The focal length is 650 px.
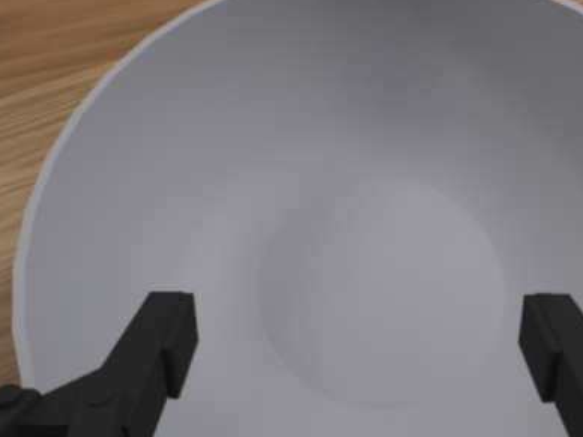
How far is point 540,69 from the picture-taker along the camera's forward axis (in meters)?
0.211

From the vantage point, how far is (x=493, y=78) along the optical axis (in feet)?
0.723

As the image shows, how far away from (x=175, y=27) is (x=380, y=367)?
0.125 m

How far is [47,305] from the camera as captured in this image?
0.574ft

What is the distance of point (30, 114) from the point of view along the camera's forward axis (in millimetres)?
264

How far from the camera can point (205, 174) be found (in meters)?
0.224

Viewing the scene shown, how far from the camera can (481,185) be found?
22.4cm

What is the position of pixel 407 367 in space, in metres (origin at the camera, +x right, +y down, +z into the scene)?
(0.036, 0.045, 0.200)

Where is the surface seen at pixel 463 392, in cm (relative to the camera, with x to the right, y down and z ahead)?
(5.1, 5.2, 19.4)

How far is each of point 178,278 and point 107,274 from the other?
2.4 cm

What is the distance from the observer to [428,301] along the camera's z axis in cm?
20.8

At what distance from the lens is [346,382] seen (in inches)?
7.85
